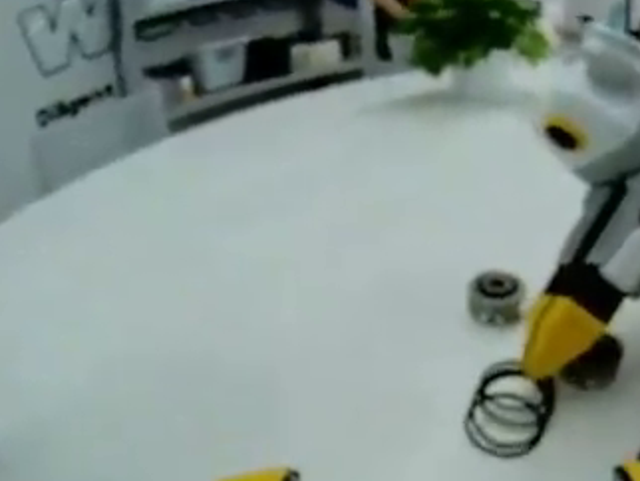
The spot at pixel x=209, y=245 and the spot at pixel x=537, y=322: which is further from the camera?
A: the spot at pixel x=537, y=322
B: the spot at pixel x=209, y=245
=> B
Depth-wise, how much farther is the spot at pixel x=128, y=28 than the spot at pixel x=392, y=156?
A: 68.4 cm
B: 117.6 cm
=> B
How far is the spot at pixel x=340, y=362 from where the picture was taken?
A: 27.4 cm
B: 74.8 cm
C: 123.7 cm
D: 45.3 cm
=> A
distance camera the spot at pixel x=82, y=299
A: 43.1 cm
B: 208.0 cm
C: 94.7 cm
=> A
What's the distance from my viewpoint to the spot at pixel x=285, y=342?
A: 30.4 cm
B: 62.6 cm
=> A
